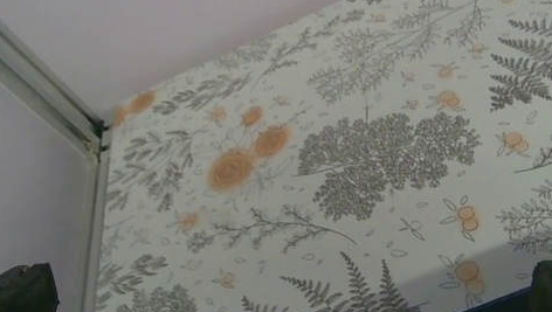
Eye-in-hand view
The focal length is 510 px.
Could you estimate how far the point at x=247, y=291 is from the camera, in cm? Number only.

34.3

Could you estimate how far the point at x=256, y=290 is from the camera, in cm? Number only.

34.1

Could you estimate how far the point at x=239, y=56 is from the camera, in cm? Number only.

49.5

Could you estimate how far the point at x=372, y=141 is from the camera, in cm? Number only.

37.1

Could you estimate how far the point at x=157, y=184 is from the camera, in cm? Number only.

43.7

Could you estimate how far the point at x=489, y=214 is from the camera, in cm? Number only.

30.5

